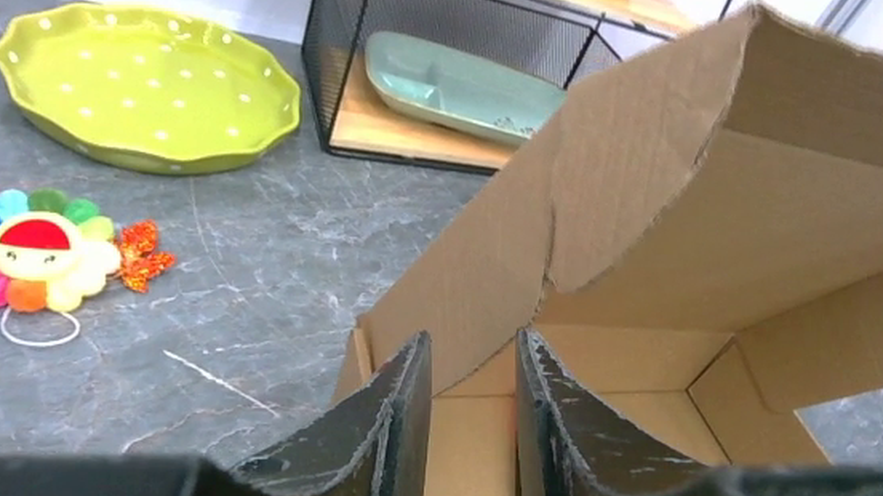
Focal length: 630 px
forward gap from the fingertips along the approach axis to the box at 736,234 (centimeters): 8
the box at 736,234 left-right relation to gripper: right
